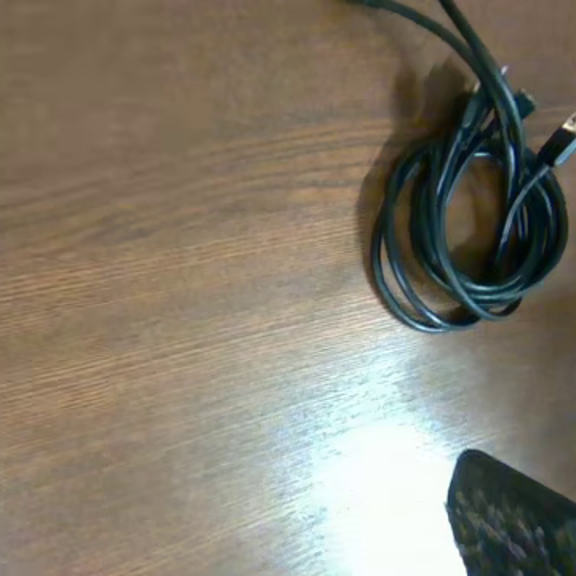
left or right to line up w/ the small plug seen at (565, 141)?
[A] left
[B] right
[B] right
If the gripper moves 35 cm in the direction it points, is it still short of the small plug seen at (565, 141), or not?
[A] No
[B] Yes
[A] No
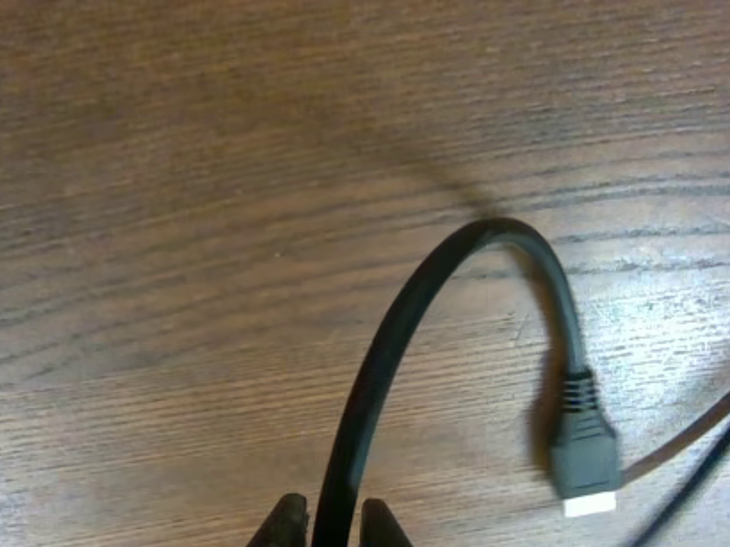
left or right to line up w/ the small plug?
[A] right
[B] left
[A] right
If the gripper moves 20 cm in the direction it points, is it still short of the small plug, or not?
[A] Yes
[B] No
[B] No
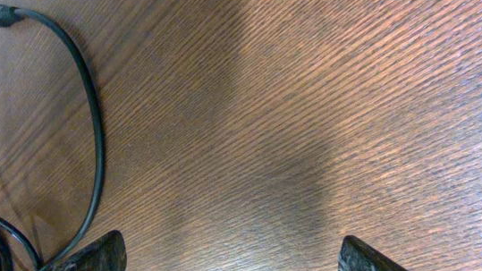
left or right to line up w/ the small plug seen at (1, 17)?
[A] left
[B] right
[A] left
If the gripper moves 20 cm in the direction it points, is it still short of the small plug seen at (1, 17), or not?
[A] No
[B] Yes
[A] No
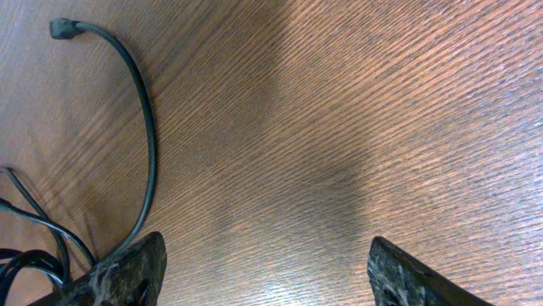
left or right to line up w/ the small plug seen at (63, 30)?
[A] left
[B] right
[A] left
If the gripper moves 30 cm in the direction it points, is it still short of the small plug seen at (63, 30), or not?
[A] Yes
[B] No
[B] No
